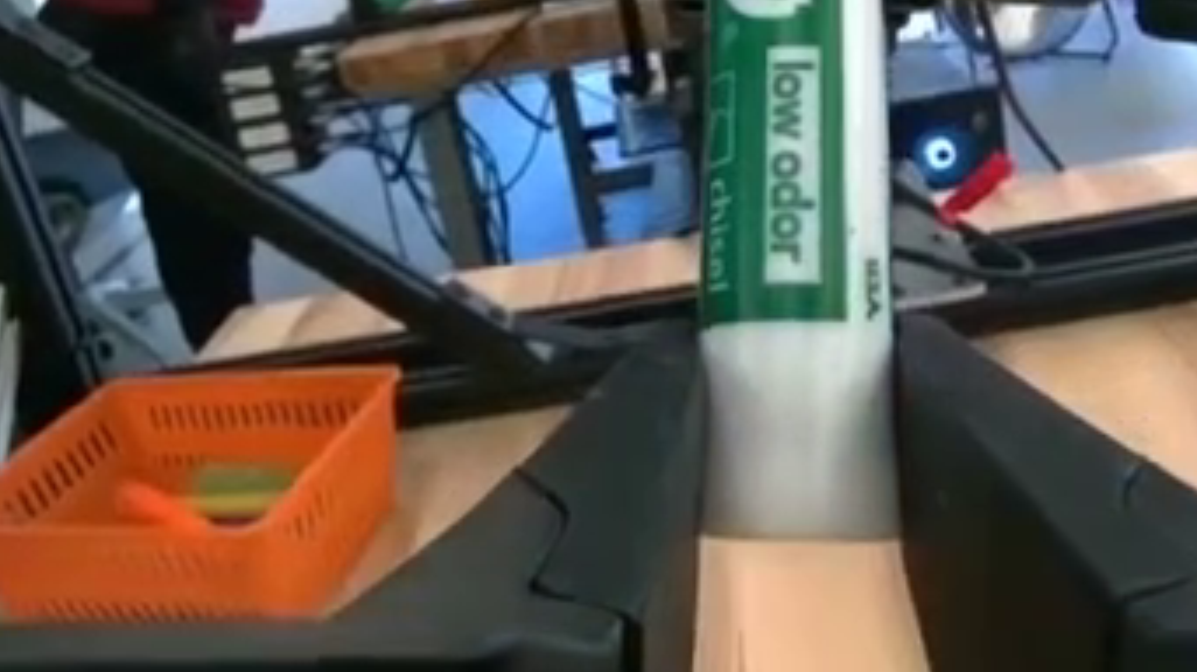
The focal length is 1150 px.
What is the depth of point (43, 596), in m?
0.430
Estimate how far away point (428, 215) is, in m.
1.732
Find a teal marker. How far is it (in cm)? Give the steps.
Location: (799, 61)
Edge pixels: (713, 54), (884, 50)
Span in the image = √((884 - 713)² + (54 - 50)²) = 171 px
Actual span ≈ 1.6 cm
Distance from the camera = focal length × actual span / span in the image = 1150 × 1.6 / 171 = 10.8 cm
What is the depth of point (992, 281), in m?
0.539
